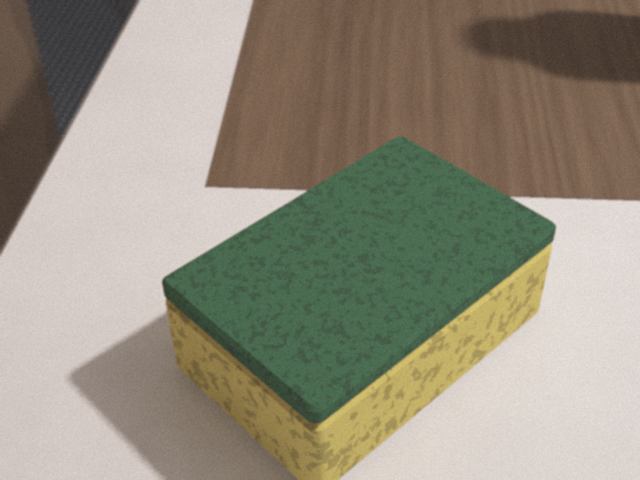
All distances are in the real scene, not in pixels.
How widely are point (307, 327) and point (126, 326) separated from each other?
0.071m

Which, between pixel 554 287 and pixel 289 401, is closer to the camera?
pixel 289 401

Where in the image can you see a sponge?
(357, 304)

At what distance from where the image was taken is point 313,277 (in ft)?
0.745

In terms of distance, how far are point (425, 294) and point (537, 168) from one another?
0.110 m

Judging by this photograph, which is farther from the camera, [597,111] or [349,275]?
[597,111]

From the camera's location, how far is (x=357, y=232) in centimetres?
23.9

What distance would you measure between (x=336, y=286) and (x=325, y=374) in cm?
2.8

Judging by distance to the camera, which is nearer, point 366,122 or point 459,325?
point 459,325

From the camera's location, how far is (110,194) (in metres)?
0.307

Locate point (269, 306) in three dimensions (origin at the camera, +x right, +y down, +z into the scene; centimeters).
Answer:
(-1.2, 1.6, 22.0)

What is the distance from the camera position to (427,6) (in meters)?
0.400

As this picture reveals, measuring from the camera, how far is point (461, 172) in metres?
0.257

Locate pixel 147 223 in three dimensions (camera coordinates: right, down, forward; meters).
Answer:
(-0.056, -0.005, 0.296)

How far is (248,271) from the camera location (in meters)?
0.229

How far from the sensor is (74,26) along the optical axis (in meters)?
2.287

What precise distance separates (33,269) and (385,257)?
11.6 centimetres

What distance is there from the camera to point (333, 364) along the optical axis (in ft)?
0.677
